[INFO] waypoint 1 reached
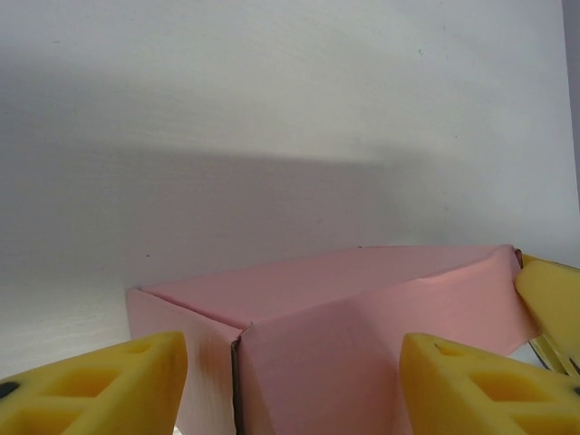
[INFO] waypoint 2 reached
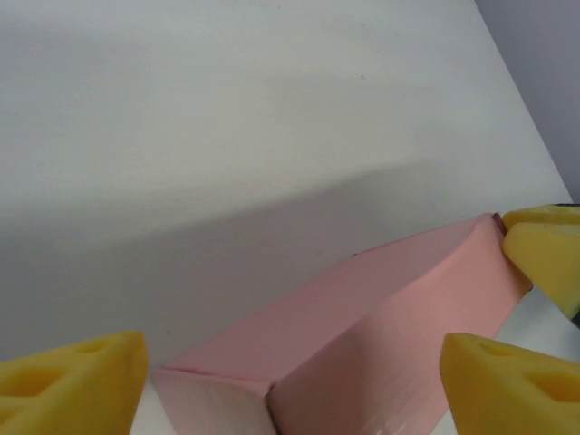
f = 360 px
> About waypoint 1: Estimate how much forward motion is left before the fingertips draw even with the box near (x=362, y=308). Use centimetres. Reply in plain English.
The along-axis distance from the fingertips to the box near (x=362, y=308) works out to 0.9 centimetres.
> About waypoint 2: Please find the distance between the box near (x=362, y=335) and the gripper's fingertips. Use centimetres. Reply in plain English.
The box near (x=362, y=335) lies roughly 2.8 centimetres from the fingertips.
